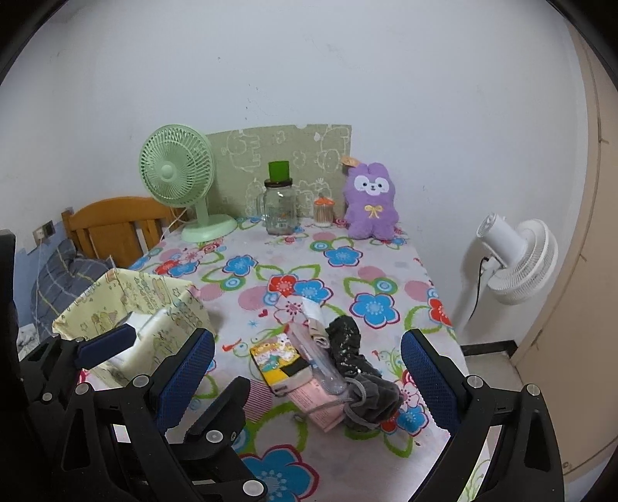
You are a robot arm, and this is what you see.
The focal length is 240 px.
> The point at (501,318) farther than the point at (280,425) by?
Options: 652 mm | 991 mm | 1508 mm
652 mm
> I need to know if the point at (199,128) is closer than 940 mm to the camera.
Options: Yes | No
Yes
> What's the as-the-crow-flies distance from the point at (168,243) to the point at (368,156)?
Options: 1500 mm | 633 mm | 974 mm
633 mm
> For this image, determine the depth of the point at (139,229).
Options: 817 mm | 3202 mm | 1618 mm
817 mm
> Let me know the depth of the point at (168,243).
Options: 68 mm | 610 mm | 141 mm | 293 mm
610 mm
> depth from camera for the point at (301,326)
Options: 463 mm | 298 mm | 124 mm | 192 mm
298 mm
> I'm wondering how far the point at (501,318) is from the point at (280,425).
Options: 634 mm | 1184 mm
1184 mm
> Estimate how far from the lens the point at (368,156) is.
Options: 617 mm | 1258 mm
617 mm
